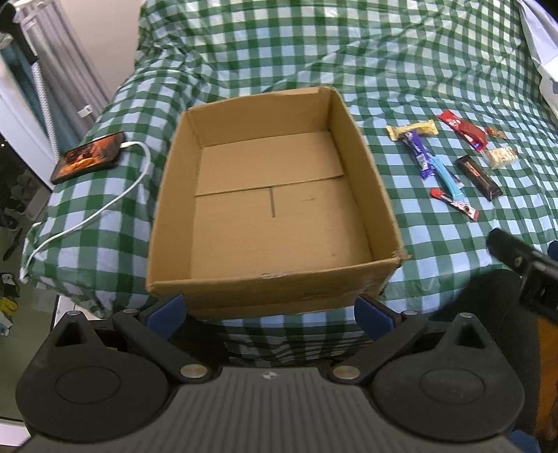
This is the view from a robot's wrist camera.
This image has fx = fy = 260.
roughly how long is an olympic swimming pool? 50 metres
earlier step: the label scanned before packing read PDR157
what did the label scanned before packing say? PDR157
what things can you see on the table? an open cardboard box, a checkered tablecloth, a phone-like device with a white cable, and some small wrapped bars or packets
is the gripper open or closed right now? The gripper is open, with a wide gap between its two dark fingers.
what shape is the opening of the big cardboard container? It's roughly rectangular.
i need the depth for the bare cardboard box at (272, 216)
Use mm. 394
